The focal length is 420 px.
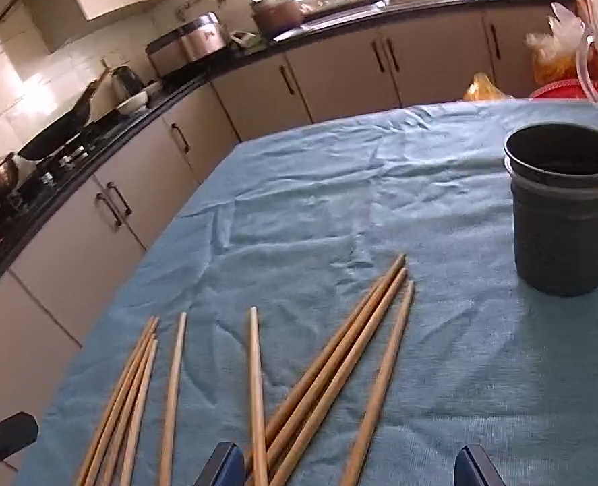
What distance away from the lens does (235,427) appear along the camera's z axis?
26.3cm

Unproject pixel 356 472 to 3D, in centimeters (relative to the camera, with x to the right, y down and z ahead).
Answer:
(3.1, 12.5, 20.2)

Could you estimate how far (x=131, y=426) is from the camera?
29.4cm

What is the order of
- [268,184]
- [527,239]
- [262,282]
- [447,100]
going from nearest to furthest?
[527,239] < [262,282] < [268,184] < [447,100]

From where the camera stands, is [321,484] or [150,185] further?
[150,185]

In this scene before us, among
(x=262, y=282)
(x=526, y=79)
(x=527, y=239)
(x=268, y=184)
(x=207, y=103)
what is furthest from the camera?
(x=207, y=103)

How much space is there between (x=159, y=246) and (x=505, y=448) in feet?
1.56

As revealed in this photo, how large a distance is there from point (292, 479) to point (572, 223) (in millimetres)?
231

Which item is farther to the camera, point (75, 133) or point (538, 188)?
point (75, 133)

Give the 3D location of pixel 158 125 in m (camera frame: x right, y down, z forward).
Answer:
(-0.503, -0.441, 1.399)

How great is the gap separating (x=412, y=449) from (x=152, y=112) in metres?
1.44

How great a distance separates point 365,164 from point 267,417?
336mm

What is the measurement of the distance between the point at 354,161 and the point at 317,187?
0.218 ft

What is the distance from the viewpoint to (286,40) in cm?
148.9

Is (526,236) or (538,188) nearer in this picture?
(538,188)

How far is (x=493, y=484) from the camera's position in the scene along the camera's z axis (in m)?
0.08

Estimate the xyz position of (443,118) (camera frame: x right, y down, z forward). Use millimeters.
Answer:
(193, -182, 539)

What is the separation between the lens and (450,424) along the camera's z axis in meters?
0.21

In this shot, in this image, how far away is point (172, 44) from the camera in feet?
5.14

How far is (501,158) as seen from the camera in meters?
0.41

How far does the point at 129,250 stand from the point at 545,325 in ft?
4.03

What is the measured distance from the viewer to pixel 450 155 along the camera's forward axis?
44.9cm

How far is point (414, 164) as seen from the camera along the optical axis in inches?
17.90
